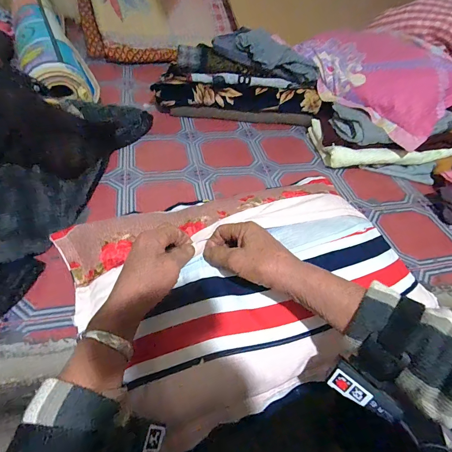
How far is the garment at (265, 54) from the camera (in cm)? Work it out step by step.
Edges: (212, 39), (318, 78)
Real size ≈ 28.8 cm
Apparent size = √((318 - 212)² + (78 - 39)²) = 113 px
Focal length ≈ 310 px
Distance from the camera = focal length · real size / apparent size = 310 · 28.8 / 113 = 79.0 cm
